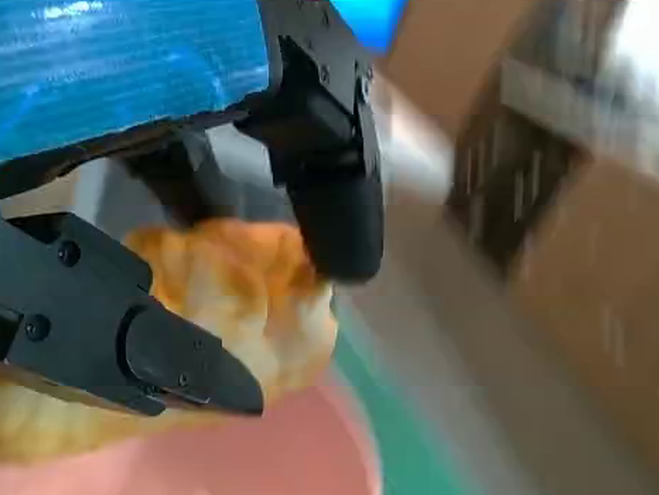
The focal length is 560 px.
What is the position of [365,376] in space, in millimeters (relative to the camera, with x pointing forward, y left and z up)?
(440, -28, -102)

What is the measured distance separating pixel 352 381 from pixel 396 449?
0.212ft

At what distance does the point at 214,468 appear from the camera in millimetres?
257

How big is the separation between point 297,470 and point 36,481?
0.371 feet

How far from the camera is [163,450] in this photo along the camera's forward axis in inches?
10.24

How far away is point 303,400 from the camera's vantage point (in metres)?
0.255

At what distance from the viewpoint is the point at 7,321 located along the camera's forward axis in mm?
73

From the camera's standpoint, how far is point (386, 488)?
0.351 metres

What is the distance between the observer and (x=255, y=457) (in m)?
0.257

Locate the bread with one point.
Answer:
(235, 294)

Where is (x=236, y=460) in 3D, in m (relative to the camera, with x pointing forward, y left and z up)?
(0.258, 0.044, -0.101)

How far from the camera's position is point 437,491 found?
0.369 metres

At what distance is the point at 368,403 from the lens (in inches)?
16.35
